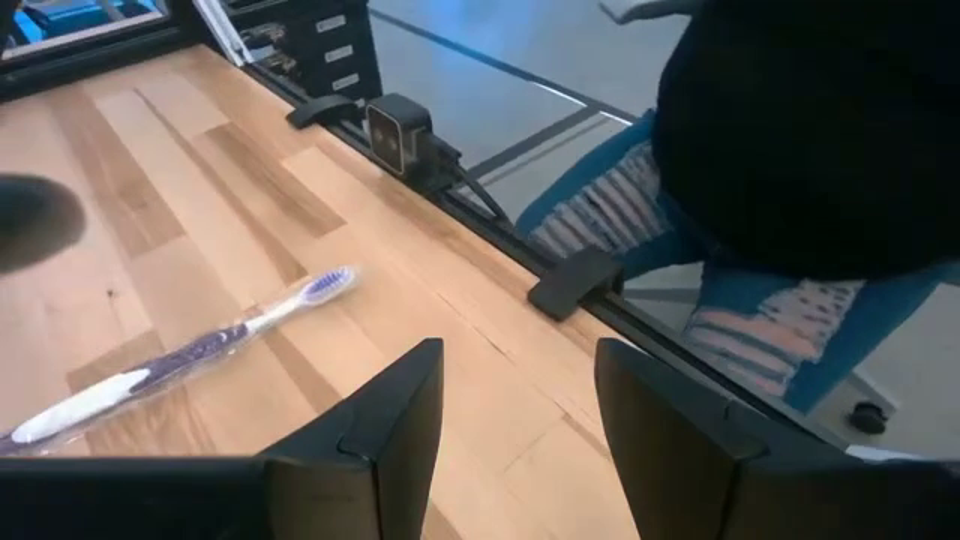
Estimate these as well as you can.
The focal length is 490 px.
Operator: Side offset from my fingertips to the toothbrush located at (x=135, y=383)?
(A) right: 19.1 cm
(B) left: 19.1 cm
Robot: B
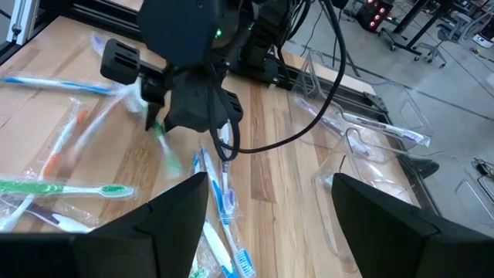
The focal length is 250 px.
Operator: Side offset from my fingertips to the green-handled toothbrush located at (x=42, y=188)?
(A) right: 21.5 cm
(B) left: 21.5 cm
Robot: B
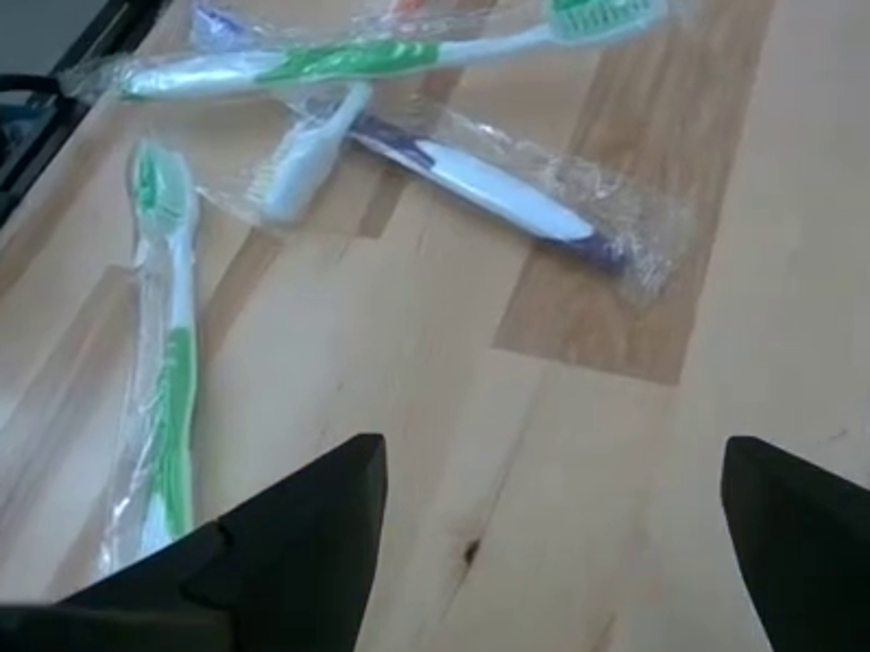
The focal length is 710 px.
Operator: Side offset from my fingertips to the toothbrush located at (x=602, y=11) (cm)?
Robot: right: 1.9 cm
